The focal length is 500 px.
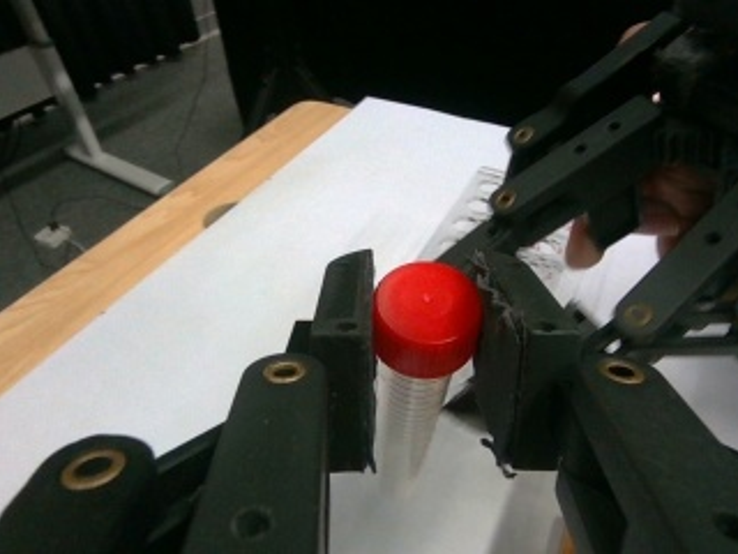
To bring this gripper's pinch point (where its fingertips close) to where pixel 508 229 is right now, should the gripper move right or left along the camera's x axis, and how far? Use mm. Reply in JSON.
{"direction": "right", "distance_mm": 30}

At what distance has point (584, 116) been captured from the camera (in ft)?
0.50

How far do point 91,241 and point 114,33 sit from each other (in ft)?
3.85

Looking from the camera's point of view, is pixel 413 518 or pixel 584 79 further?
pixel 413 518

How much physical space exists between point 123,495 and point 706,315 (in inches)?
4.52

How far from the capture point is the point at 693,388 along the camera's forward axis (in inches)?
12.19

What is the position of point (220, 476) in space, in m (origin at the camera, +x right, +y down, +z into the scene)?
(-0.016, 0.021, 0.052)

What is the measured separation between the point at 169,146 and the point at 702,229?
190.9cm

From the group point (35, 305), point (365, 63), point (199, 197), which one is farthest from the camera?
point (365, 63)

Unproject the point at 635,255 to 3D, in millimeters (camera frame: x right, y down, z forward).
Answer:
(214, -18, 398)

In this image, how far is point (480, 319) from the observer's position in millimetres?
89

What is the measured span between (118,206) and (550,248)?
1532mm

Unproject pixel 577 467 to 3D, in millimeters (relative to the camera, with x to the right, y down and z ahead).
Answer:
(30, 27, 70)

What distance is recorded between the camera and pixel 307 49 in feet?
4.57

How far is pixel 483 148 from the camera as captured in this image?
1.705 ft

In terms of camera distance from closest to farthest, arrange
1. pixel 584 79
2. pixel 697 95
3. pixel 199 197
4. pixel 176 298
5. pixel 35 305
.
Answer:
pixel 697 95
pixel 584 79
pixel 176 298
pixel 35 305
pixel 199 197

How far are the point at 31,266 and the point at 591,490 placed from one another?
1626 millimetres

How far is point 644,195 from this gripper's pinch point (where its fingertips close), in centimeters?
10.7

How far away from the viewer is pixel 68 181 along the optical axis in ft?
5.46

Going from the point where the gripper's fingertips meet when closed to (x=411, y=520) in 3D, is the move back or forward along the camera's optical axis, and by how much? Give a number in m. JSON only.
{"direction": "forward", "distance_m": 0.148}

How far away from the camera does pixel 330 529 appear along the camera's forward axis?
260mm

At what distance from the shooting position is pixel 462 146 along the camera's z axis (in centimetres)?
52.4

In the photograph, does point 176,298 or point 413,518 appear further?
point 176,298

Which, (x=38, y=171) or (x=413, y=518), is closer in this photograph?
(x=413, y=518)

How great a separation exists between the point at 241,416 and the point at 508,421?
41 millimetres

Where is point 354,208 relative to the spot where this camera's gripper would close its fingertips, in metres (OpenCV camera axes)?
(-0.025, -0.069, 0.344)

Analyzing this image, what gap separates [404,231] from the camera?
0.43 m
